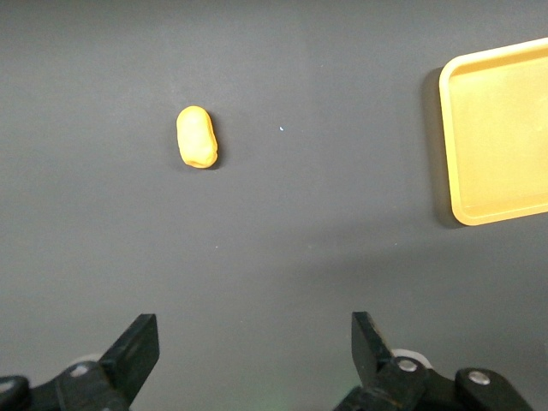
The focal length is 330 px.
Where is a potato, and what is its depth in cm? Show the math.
Location: (198, 138)
Edge pixels: (190, 106), (202, 168)
Apparent size = sqrt((202 - 190)^2 + (168 - 106)^2) = 63 px
True size: about 9.1 cm
Distance from the camera = focal length * true size / apparent size = 330 * 9.1 / 63 = 47.7 cm
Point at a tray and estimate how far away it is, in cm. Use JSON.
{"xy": [458, 171], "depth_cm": 54.0}
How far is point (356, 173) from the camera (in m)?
0.543
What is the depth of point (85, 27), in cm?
50.3
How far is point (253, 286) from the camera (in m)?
0.578
